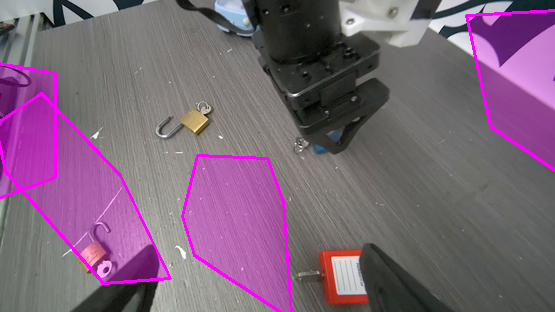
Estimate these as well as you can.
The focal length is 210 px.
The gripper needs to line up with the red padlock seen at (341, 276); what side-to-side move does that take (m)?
0.073 metres right

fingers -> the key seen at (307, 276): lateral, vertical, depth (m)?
0.045 metres right, 0.117 metres down, 0.061 metres forward

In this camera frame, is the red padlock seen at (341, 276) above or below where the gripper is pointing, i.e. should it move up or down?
down

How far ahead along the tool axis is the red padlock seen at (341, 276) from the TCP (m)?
0.051 metres

